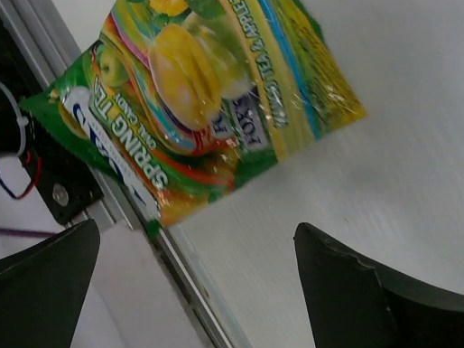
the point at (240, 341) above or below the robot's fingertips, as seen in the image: below
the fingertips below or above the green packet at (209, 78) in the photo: below
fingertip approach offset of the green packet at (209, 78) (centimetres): 6.3
